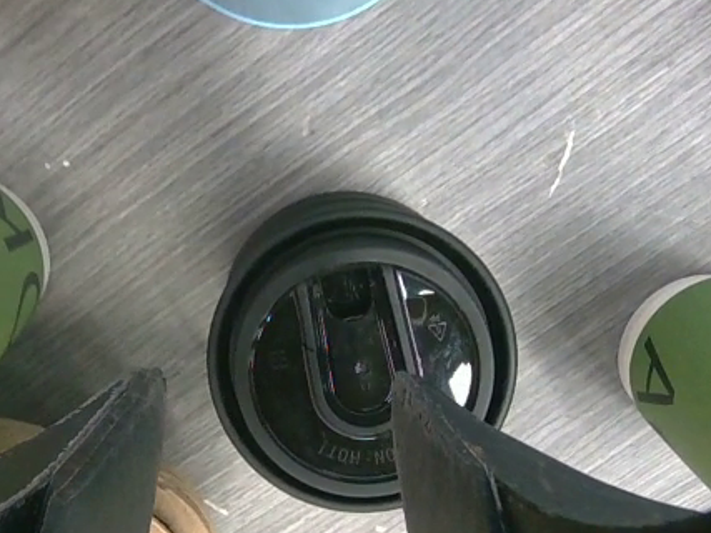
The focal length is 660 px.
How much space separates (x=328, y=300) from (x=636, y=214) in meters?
0.138

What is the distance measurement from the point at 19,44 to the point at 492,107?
0.163 meters

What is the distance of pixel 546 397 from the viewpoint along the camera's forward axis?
26.0 cm

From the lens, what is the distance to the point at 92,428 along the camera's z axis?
99 mm

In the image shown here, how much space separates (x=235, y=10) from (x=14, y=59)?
7.8 cm

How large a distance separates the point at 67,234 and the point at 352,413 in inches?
4.93

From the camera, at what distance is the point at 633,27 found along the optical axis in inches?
9.28

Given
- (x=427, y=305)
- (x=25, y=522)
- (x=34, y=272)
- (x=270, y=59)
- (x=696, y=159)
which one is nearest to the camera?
(x=25, y=522)

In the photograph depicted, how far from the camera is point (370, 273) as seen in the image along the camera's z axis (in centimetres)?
17.0

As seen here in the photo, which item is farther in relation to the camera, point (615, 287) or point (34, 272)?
point (615, 287)

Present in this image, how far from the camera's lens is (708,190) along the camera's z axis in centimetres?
25.0

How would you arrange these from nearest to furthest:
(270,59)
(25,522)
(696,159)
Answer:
(25,522) < (270,59) < (696,159)

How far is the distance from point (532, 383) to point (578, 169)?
0.082 meters

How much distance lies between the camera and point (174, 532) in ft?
0.630

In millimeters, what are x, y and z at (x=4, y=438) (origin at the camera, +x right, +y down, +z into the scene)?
(-107, 52, 187)

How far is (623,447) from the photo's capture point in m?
0.268

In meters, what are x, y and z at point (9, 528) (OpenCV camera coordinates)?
(-0.035, 0.026, 0.061)

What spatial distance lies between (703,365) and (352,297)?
0.112 metres

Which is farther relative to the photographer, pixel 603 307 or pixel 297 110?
pixel 603 307

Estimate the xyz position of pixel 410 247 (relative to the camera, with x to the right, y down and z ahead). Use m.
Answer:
(0.014, -0.005, 0.172)

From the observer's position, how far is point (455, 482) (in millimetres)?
95

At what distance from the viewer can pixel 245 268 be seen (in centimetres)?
17.5
